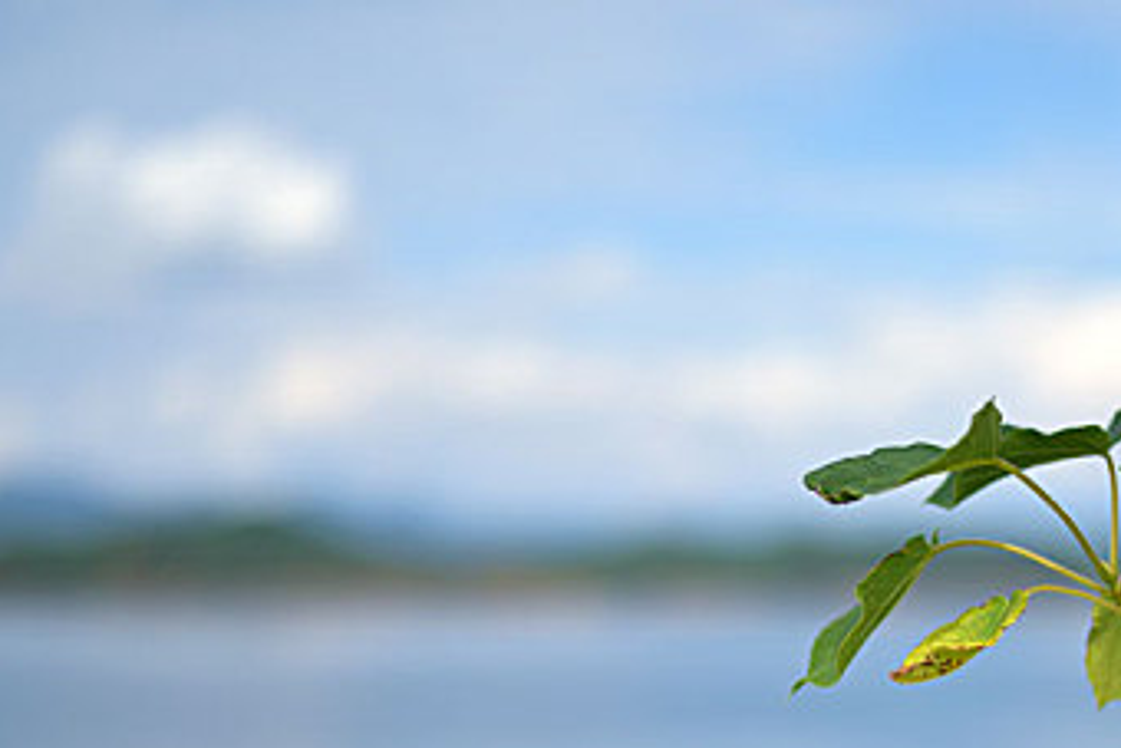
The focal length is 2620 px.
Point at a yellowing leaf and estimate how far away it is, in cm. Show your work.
Location: (961, 640)
Edge pixels: (895, 680), (1027, 594)
Apparent size = √((1027 - 895)² + (680 - 594)²) = 158 px
Actual size ≈ 4.1 cm
Depth = focal length × actual size / apparent size = 2620 × 4.1 / 158 = 68.0 cm
